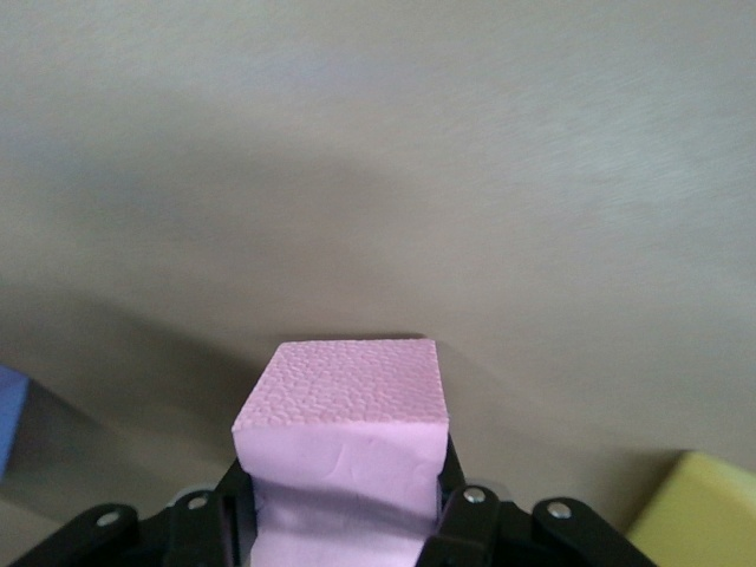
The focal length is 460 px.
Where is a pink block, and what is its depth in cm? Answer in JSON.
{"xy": [343, 424], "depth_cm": 12.0}
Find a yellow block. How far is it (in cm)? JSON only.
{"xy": [697, 522], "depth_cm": 18.4}
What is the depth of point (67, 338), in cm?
19.0
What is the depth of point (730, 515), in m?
0.179
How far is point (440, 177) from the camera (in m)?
0.167
